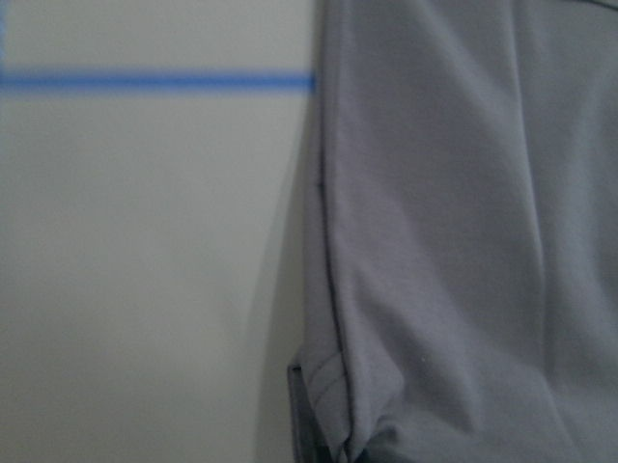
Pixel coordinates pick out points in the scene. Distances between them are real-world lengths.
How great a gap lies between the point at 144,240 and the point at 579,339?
20.4cm

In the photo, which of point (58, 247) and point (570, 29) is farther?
point (570, 29)

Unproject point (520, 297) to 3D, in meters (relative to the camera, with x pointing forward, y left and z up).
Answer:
(0.215, -0.101, -0.030)

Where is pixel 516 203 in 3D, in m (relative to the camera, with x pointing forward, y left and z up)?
(0.220, -0.101, 0.015)

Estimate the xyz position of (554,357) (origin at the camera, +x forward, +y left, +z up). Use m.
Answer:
(0.213, -0.117, -0.059)

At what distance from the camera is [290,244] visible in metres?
0.20

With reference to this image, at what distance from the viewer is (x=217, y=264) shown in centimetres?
18.6

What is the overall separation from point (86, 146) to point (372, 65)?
0.459 ft

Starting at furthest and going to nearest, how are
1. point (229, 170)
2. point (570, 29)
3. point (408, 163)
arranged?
point (570, 29)
point (408, 163)
point (229, 170)

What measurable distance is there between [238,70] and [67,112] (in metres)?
0.08

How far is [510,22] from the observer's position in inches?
9.63

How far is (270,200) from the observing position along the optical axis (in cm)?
19.6

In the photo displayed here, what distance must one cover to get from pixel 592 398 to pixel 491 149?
0.422 ft

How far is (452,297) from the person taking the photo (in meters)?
0.21

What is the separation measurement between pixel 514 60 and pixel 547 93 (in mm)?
25

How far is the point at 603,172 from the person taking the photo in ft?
0.77

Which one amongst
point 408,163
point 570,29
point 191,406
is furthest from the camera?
point 570,29

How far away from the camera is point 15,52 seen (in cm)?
19.5

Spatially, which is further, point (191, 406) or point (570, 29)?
point (570, 29)

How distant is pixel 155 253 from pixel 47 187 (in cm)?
5.1

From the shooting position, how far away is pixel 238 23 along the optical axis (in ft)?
0.71

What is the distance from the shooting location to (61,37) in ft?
0.66

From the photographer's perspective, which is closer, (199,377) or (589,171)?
(199,377)
